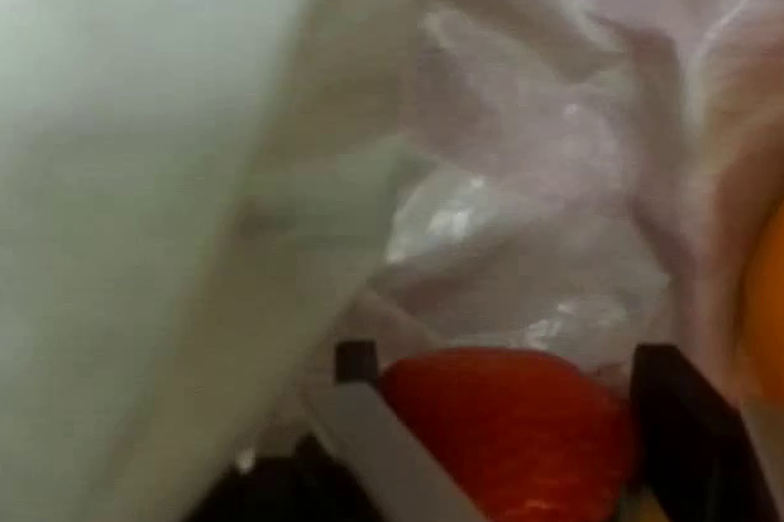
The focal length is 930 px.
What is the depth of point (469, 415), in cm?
14.1
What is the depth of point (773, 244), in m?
0.175
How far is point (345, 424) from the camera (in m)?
0.123
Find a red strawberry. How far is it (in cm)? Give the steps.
Position in the image: (524, 427)
Opposite edges: (457, 349), (608, 521)
Apparent size = sqrt((608 - 457)^2 + (521 - 349)^2) = 229 px
Physical size: about 3.5 cm
Distance = focal length * physical size / apparent size = 930 * 3.5 / 229 = 14.2 cm
